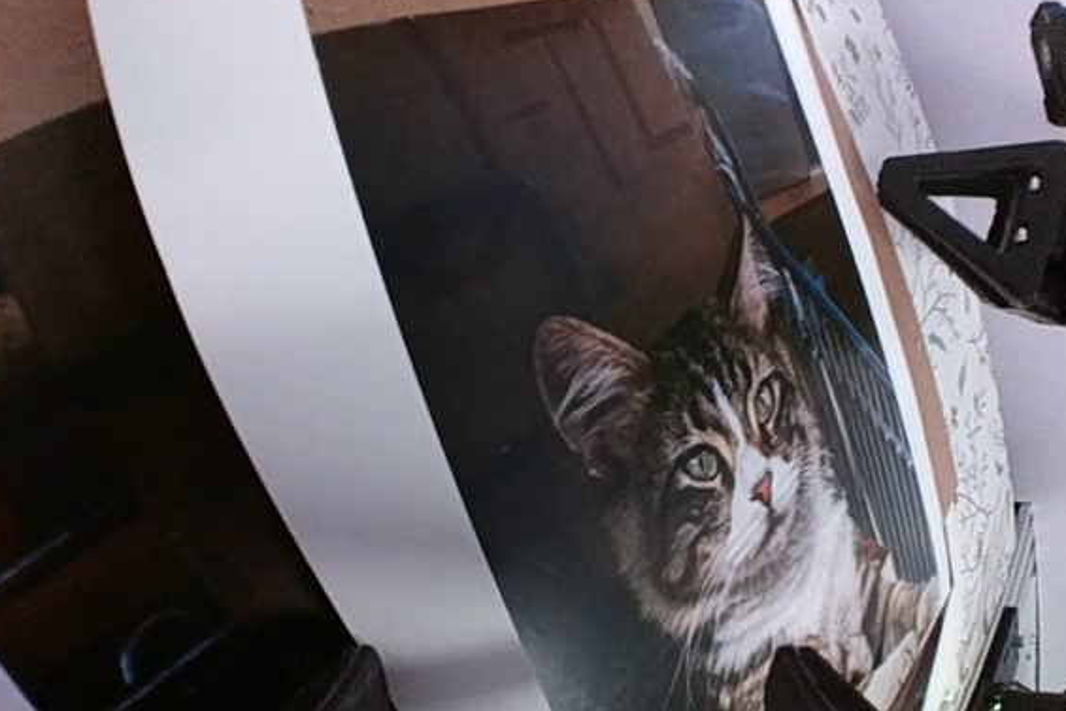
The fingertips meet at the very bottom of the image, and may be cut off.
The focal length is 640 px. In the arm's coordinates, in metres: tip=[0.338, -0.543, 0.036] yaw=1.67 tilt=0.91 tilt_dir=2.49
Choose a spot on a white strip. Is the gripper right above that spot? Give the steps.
White strip: at (197, 16)
Where the gripper would land: (492, 650)
Gap right in the picture ~ -0.067 m
Gap up in the picture ~ 0.107 m
Picture right, in the arm's axes = (cos(yaw), sin(yaw)) = (cos(1.67), sin(1.67)) = (-0.099, 0.995)
Picture up, in the arm's axes = (-sin(yaw), cos(yaw)) = (-0.995, -0.099)
Move = gap right * picture right + gap up * picture up = -0.067 * (-0.099, 0.995) + 0.107 * (-0.995, -0.099) = (-0.100, -0.077) m
New position = tip + move = (0.338, -0.543) + (-0.100, -0.077) = (0.238, -0.620) m
Distance to move = sqrt((-0.100)**2 + (-0.077)**2) = 0.126 m
Lined up (within 0.02 m)? 0.126 >= 0.02, so no
